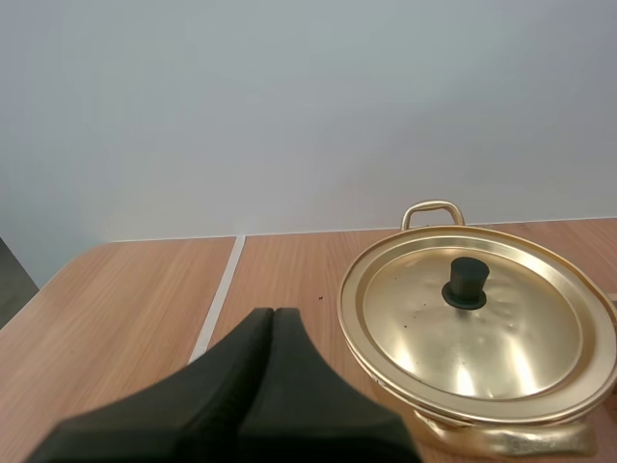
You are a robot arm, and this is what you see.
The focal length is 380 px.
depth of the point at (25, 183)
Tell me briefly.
Approximately 45.9 centimeters.

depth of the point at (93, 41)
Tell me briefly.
Approximately 36.2 centimeters.

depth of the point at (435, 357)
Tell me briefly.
Approximately 21.5 centimeters.

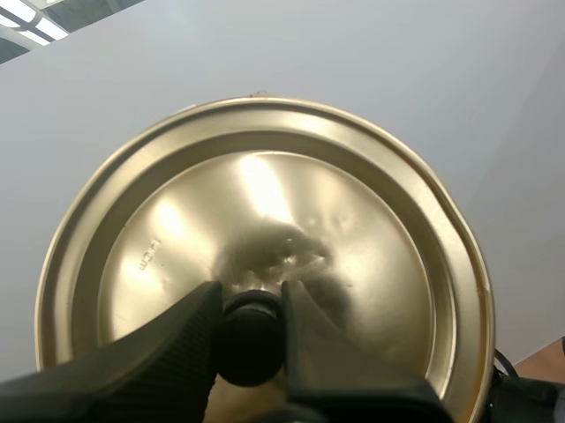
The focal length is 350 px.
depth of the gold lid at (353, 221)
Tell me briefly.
Approximately 14.1 centimeters.

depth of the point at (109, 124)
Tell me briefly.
Approximately 41.0 centimeters.

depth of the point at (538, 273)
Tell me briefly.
Approximately 60.7 centimeters.

